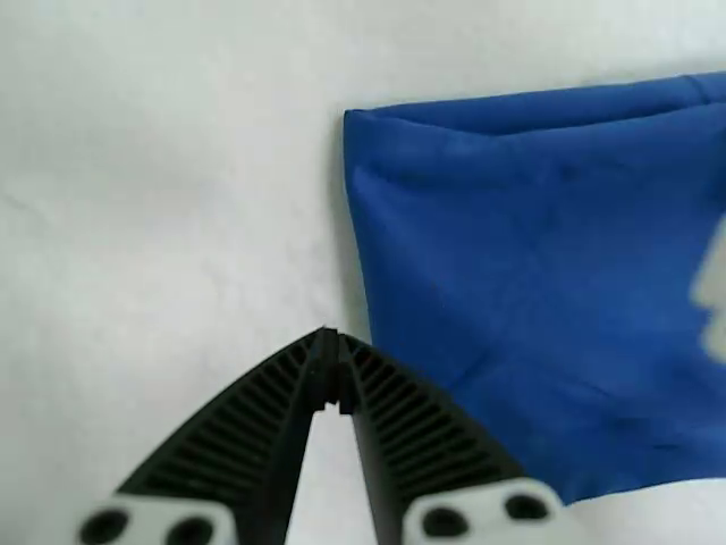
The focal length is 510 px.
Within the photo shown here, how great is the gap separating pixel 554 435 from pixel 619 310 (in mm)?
57

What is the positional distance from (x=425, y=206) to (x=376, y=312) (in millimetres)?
44

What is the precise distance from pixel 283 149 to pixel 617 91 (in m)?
0.114

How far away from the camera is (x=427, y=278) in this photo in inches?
7.39

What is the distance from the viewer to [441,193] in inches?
7.11

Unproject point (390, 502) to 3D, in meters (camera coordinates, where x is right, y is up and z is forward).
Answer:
(0.004, -0.035, 0.079)

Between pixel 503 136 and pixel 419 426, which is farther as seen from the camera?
pixel 503 136

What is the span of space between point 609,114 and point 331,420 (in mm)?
153

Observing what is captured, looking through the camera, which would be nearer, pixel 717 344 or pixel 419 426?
pixel 419 426

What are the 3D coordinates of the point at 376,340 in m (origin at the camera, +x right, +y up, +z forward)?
(0.005, -0.026, 0.196)

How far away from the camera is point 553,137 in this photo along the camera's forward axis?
6.80 inches

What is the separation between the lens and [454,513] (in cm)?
7.4

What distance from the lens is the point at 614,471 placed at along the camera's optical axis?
0.696ft

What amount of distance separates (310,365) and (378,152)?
88 millimetres

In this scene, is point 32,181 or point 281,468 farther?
point 32,181

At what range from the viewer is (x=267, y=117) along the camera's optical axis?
6.90 inches

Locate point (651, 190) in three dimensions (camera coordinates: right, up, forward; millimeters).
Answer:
(102, 29, 181)

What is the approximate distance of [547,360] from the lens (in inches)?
7.84

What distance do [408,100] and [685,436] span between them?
0.569 ft

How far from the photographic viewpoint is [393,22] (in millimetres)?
167

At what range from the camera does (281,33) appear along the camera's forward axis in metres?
0.168
